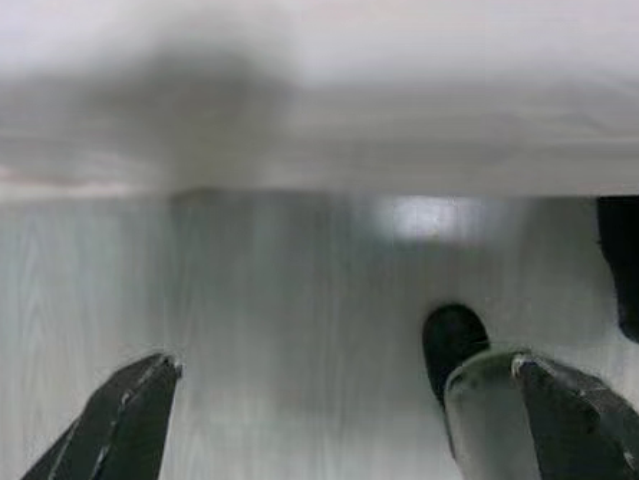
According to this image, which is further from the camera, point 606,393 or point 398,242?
point 398,242

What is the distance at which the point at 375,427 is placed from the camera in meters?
0.67

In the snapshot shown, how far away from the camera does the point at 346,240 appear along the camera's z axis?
2.137 feet

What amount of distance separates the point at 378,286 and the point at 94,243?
342 mm

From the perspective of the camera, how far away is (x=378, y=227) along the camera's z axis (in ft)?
2.12

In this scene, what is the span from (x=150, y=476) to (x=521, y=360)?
0.07 metres

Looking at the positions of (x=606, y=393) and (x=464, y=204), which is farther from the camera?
(x=464, y=204)

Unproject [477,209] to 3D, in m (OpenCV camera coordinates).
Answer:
(0.171, -0.033, 0.643)

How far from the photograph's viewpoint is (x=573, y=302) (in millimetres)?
642

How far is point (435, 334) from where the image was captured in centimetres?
64.3

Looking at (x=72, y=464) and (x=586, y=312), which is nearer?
(x=72, y=464)

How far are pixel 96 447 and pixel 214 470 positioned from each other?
0.69m

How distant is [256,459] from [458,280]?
324 mm

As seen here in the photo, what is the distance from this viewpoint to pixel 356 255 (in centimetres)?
65.0

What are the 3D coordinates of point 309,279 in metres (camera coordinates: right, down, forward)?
(-0.012, 0.045, 0.666)

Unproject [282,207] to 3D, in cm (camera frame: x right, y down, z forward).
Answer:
(-4.3, -3.6, 66.2)

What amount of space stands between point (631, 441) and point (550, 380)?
22 mm

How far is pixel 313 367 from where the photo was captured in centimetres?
67.8

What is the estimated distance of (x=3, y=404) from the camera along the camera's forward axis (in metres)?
0.74

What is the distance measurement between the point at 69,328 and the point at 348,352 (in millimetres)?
348

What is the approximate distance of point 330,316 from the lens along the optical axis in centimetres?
66.2
